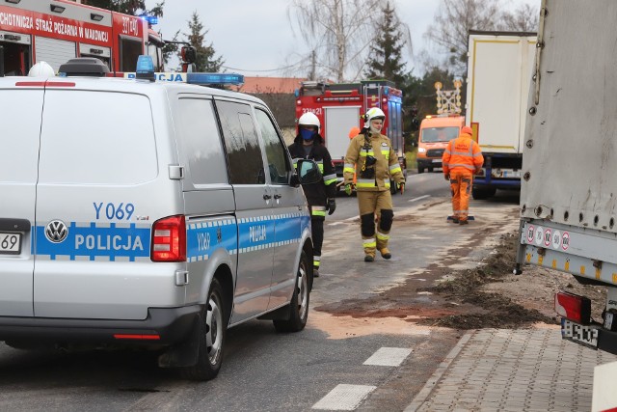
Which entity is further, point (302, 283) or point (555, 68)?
point (302, 283)

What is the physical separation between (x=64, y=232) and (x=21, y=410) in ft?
3.34

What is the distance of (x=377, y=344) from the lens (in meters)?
8.91

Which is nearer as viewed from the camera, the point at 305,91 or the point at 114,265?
the point at 114,265

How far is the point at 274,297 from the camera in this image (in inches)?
341

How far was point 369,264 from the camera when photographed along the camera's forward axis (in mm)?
14594

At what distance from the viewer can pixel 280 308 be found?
9.25m

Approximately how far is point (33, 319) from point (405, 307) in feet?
16.1

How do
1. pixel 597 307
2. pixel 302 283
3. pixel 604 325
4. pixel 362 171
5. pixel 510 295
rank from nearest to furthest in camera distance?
pixel 604 325
pixel 597 307
pixel 302 283
pixel 510 295
pixel 362 171

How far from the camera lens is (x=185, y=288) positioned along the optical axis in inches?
263

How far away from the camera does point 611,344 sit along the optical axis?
634cm

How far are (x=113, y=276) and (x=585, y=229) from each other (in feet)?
8.53

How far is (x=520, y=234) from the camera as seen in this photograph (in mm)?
6641

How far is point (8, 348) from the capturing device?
8391 millimetres

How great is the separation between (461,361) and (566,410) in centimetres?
150

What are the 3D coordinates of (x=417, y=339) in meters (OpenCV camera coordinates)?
(0.86, 1.04, 9.16)

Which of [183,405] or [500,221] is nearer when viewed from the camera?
[183,405]

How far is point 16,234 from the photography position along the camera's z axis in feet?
22.0

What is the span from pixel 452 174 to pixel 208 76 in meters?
13.1

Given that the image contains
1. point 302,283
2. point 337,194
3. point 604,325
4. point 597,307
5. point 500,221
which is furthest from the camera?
point 337,194

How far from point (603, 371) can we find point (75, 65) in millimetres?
3875

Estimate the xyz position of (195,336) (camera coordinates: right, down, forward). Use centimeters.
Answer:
(-67, 77, 689)

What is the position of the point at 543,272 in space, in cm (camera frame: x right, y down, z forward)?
(276, 78, 1379)
